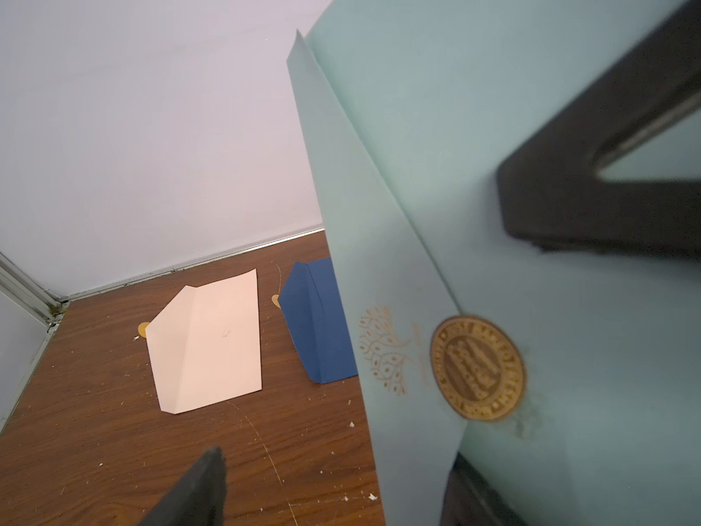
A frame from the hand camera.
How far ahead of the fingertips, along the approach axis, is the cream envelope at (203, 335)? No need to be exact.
0.30 m

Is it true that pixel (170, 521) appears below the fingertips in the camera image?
yes

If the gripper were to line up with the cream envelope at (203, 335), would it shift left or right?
left

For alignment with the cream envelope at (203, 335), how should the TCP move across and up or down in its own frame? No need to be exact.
0.18 m left, then 0.17 m down

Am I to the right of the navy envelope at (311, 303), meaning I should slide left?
yes

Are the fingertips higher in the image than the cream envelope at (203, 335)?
no

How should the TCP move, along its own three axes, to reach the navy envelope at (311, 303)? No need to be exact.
0.02 m left, then 0.13 m down, then 0.31 m forward

